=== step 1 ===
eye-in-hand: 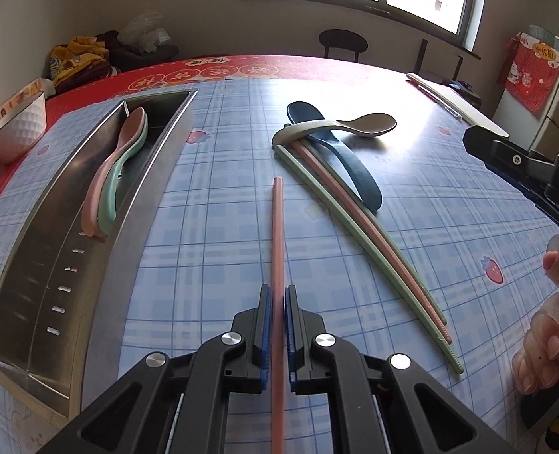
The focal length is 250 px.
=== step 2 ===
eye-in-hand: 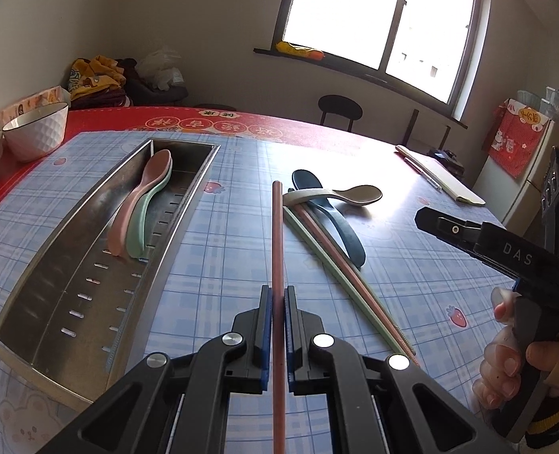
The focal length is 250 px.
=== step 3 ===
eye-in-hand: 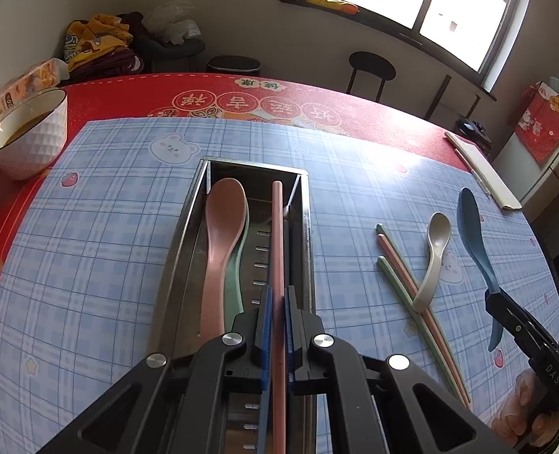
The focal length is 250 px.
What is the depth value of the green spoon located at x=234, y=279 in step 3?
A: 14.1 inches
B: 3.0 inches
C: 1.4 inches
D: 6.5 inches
D
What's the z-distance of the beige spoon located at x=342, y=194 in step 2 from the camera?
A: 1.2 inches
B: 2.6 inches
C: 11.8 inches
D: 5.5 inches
C
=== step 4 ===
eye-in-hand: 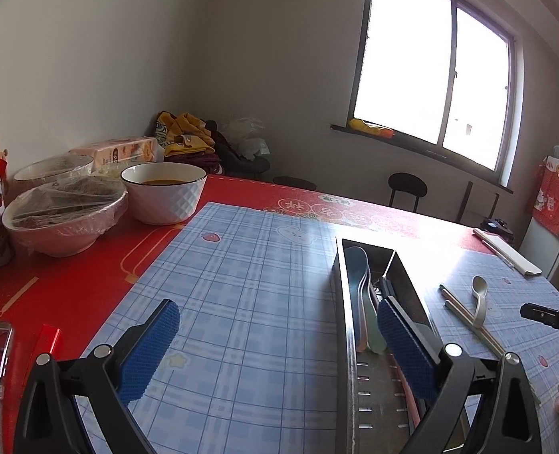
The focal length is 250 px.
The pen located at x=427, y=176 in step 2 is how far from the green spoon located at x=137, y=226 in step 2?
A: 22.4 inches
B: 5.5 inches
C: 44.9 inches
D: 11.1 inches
A
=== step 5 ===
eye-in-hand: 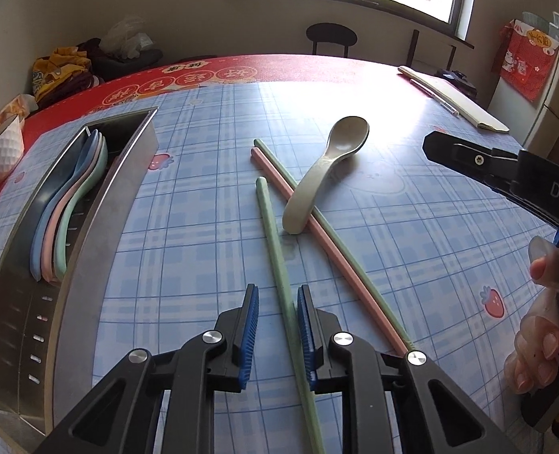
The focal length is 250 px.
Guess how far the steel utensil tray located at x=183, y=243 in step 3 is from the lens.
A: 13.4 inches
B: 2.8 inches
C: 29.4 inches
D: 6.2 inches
D
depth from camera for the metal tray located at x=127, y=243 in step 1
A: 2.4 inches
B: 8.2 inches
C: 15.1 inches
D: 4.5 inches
D
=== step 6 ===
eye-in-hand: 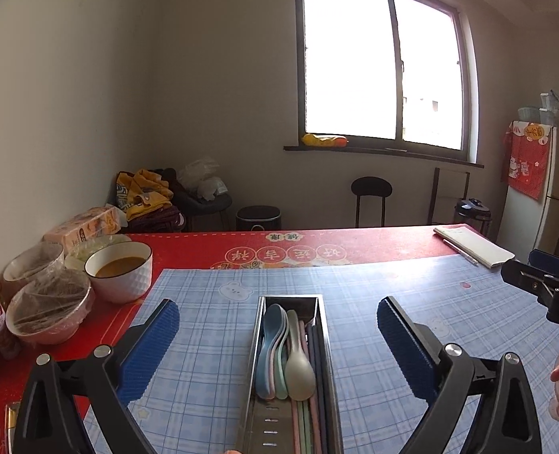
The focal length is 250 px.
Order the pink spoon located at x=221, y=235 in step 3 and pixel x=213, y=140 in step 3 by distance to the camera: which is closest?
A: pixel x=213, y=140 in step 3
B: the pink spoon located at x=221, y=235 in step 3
B
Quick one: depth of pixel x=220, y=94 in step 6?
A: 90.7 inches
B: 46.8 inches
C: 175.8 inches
B
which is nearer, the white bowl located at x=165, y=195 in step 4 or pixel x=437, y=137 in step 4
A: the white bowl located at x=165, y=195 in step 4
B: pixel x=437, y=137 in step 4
A
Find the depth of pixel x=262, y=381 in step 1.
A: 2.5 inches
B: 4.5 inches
A
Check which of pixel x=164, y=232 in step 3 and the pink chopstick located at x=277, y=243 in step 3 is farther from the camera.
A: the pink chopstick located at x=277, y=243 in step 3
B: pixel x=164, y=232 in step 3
B
